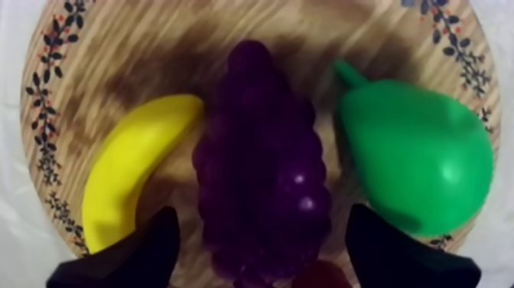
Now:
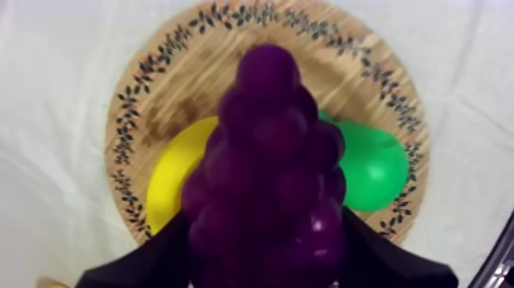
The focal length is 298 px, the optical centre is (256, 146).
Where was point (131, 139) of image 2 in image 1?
[54, 148]
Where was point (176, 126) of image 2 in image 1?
[109, 120]
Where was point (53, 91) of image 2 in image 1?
out of view
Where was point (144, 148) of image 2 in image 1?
[74, 159]
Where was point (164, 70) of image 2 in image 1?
[76, 37]
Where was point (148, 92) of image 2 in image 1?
[60, 76]
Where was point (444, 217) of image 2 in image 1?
[505, 206]
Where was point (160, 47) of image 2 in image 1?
[67, 3]
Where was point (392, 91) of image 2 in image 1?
[449, 30]
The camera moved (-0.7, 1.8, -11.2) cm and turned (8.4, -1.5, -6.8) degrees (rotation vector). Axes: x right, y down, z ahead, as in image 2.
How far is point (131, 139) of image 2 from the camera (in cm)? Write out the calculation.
Same point in image 1: (54, 148)
Lens distortion: too large to triangulate
Depth by eye: about 28.3 cm
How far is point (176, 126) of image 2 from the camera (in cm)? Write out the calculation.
Same point in image 1: (109, 120)
Lens distortion: too large to triangulate
Depth by eye: about 28.1 cm
